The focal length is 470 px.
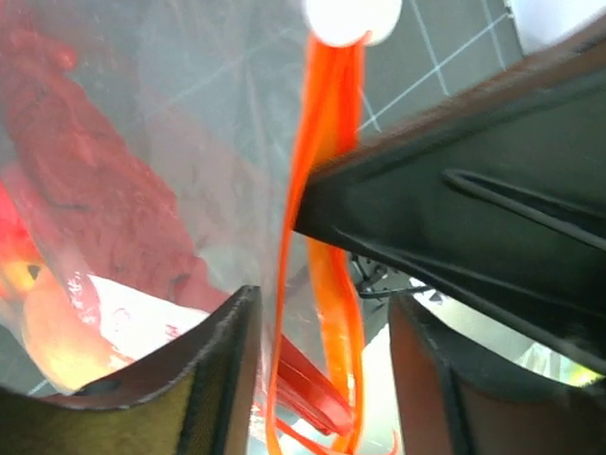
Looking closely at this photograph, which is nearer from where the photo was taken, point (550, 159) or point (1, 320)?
point (550, 159)

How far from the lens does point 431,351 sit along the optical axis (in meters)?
0.092

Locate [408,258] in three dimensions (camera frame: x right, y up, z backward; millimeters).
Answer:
(23, -7, -102)

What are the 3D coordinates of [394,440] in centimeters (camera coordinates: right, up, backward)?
(10.5, -24.4, -52.5)

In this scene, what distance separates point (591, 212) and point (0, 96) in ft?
0.947

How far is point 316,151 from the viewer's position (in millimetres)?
104

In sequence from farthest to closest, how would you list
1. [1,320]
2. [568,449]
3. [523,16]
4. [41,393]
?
[523,16], [41,393], [1,320], [568,449]

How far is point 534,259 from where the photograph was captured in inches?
3.70

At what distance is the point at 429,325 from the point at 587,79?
59 millimetres

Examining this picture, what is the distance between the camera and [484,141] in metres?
0.087

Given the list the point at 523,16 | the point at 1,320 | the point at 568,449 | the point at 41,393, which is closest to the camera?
the point at 568,449

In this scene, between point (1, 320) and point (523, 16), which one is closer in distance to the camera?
point (1, 320)

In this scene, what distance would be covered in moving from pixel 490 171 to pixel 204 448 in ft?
0.242

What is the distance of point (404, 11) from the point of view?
46.0cm

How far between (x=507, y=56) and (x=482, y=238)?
21.47 inches

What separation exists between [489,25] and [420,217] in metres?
0.525

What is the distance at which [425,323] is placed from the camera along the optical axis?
107 mm

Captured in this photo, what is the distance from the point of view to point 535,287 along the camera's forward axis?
0.319 ft

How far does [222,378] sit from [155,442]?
0.107ft

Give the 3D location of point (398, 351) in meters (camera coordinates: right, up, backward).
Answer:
(0.026, -0.034, -0.125)

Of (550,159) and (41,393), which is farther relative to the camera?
(41,393)

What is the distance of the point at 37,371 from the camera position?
0.327 m

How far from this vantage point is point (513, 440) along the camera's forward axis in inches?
2.07
